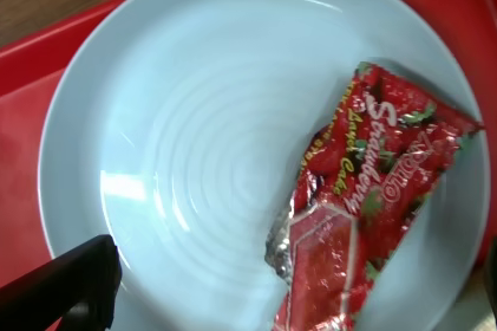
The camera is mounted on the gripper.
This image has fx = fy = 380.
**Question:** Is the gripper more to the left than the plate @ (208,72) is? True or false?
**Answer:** false

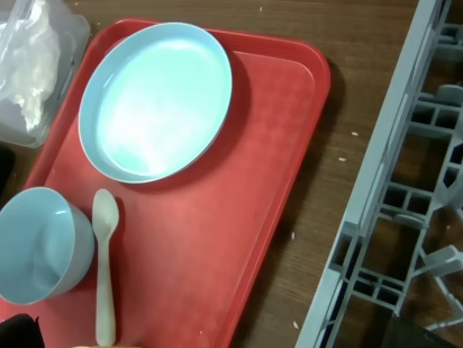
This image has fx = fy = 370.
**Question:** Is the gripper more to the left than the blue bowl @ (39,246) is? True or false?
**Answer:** false

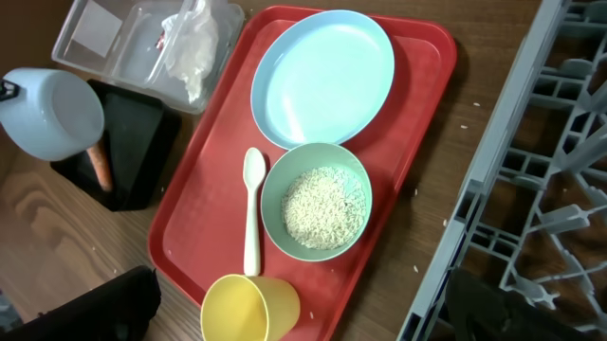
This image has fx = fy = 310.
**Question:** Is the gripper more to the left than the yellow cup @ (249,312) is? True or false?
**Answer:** false

